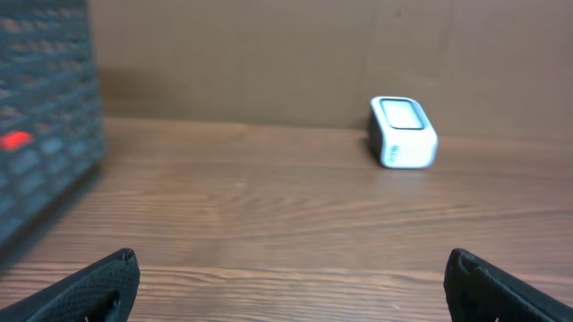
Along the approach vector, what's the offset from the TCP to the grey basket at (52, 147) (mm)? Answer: Approximately 201 millimetres.
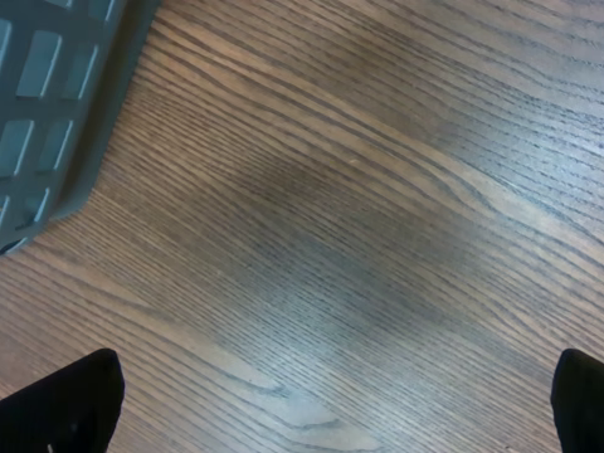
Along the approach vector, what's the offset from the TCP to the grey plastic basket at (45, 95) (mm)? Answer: Approximately 107 millimetres.
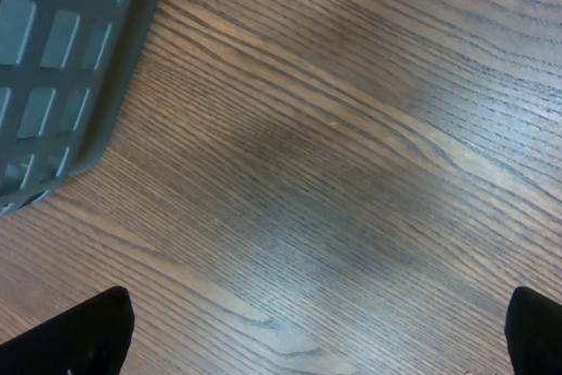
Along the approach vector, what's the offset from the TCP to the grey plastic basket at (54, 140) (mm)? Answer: Approximately 107 millimetres.
